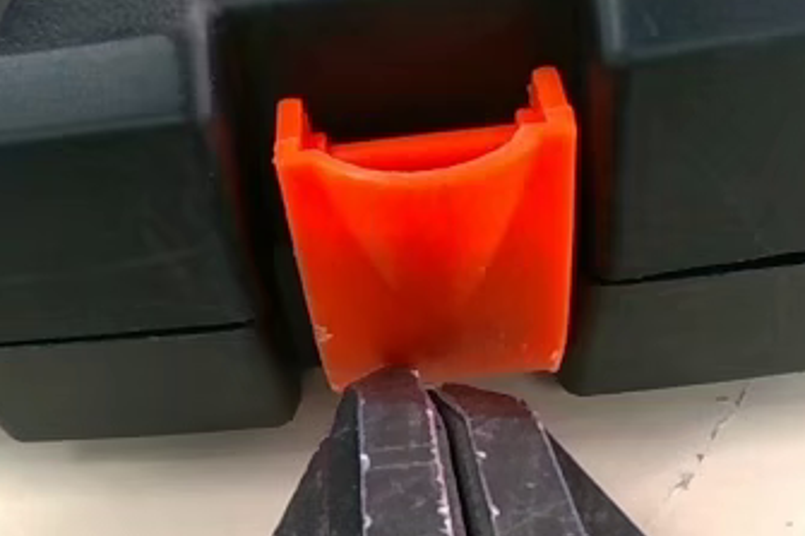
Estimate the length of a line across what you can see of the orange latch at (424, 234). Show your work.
True span ≈ 2.7 cm
Edges: (293, 250), (574, 216)
Span in the image = sqrt((574 - 293)^2 + (250 - 216)^2) = 283 px
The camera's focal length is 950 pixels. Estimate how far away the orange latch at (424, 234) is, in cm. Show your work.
Depth = focal length * true span / span in the image = 950 * 2.7 / 283 = 9.1 cm
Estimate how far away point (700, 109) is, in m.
0.08
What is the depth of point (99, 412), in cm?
11.9
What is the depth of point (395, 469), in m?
0.07
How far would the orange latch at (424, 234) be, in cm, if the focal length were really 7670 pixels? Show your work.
Depth = focal length * true span / span in the image = 7670 * 2.7 / 283 = 73.2 cm
